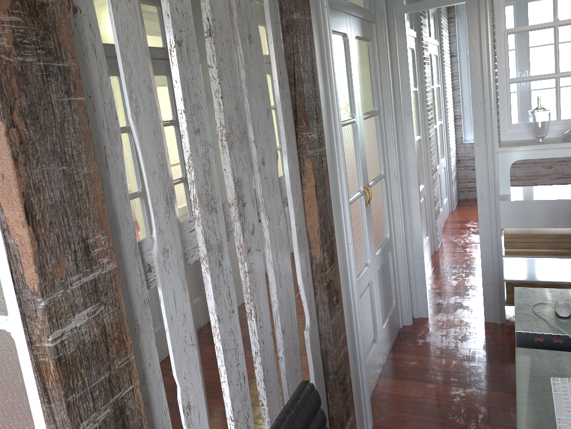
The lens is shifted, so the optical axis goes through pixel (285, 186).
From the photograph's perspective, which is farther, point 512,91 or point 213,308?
point 512,91

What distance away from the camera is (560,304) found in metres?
1.93

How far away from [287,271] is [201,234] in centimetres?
56

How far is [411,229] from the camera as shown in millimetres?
3501

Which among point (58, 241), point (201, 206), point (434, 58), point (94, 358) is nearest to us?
point (58, 241)

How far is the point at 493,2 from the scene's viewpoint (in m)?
3.30

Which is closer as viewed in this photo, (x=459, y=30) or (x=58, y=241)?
(x=58, y=241)

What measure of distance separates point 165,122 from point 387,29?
5.51ft

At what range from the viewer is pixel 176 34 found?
127 centimetres

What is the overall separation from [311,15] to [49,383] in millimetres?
1653

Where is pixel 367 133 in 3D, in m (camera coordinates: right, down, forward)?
(0.50, -0.32, 2.97)

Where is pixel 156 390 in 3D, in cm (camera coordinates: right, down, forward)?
(-30, 47, 115)

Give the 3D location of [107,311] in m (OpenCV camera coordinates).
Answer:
(-0.35, 0.24, 0.97)

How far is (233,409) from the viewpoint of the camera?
1.45m

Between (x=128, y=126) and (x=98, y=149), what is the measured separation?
7.74ft

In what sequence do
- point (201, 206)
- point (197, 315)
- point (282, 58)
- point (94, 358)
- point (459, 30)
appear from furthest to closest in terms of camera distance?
point (459, 30)
point (197, 315)
point (282, 58)
point (201, 206)
point (94, 358)

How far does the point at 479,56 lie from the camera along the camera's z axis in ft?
10.2

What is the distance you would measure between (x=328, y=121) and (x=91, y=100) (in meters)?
1.30

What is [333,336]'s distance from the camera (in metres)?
2.12

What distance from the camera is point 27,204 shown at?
82 centimetres

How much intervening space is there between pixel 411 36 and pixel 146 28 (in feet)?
8.10

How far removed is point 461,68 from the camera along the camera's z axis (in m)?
6.76
